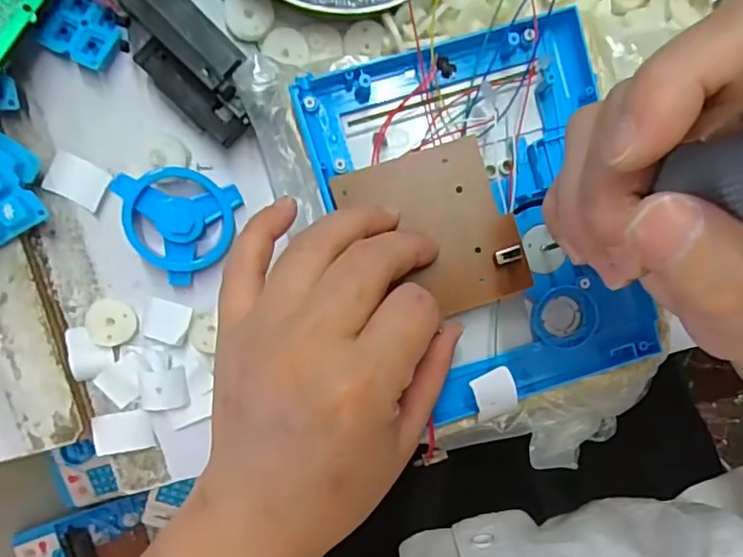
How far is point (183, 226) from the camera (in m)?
0.273
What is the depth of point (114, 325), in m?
0.288
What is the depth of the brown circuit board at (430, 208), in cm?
26.1
